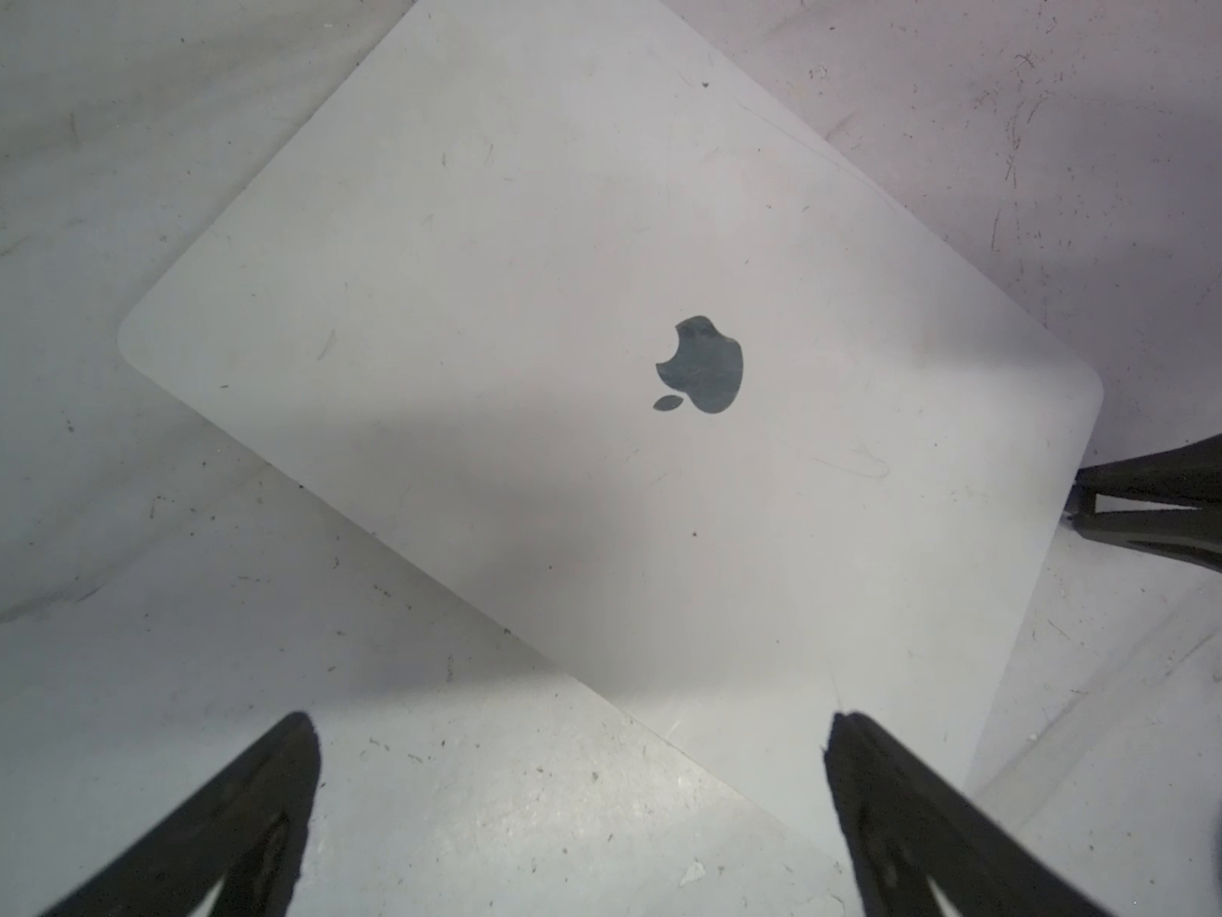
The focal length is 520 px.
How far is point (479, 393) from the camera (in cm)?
16.6
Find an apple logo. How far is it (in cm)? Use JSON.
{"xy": [703, 371], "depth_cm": 18.1}
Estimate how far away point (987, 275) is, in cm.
23.0
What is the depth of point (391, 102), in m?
0.179
